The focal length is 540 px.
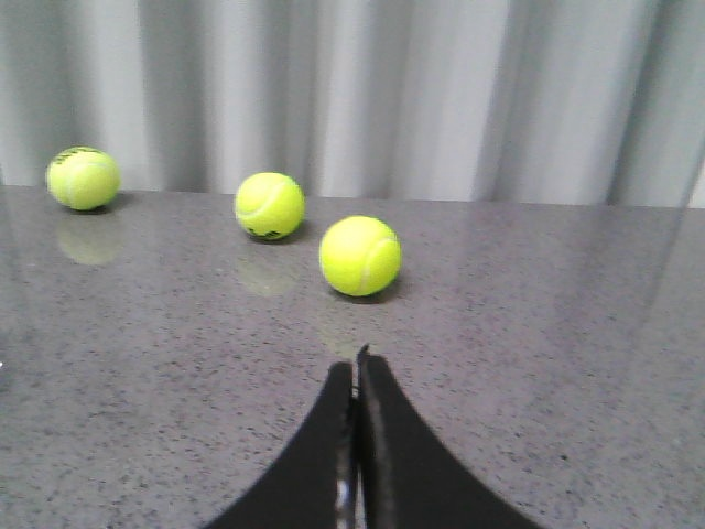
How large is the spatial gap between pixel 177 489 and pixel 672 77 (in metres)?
0.68

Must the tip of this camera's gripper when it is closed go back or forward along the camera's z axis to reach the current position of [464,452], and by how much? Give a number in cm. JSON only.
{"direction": "forward", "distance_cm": 18.5}

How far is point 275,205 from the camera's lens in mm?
512

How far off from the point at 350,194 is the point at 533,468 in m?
0.43

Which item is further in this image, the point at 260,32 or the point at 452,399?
the point at 260,32

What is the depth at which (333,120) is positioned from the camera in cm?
63.1

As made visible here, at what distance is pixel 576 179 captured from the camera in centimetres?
67.9

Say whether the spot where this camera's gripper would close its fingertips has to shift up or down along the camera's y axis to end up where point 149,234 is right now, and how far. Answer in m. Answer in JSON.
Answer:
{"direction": "up", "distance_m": 0.049}

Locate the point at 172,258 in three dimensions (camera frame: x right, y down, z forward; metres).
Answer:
(-0.160, 0.006, 0.492)

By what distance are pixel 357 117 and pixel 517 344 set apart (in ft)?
1.11

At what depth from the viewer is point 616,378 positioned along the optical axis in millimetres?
370

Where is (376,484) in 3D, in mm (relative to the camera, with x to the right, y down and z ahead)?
(4, 33, 77)

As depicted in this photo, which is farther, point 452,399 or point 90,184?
point 90,184

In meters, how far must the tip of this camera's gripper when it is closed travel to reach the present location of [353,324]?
0.30

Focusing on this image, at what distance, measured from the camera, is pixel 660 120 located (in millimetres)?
664

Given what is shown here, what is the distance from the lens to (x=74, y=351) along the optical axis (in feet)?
1.20

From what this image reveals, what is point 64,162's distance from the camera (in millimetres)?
550

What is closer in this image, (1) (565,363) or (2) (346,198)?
(1) (565,363)

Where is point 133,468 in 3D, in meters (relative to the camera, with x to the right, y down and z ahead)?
(-0.110, 0.111, 0.280)

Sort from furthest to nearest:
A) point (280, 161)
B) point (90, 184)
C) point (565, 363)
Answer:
1. point (280, 161)
2. point (90, 184)
3. point (565, 363)

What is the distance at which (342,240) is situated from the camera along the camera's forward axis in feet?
1.37

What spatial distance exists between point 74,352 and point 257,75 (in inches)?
14.46

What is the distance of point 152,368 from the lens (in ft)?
1.15

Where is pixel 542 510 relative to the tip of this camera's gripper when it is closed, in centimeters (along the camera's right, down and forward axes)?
(9.3, 9.6, 15.4)

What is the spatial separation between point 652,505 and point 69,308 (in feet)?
1.30

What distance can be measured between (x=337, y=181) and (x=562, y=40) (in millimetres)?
300

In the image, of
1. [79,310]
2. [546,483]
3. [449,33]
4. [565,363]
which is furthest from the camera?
[449,33]
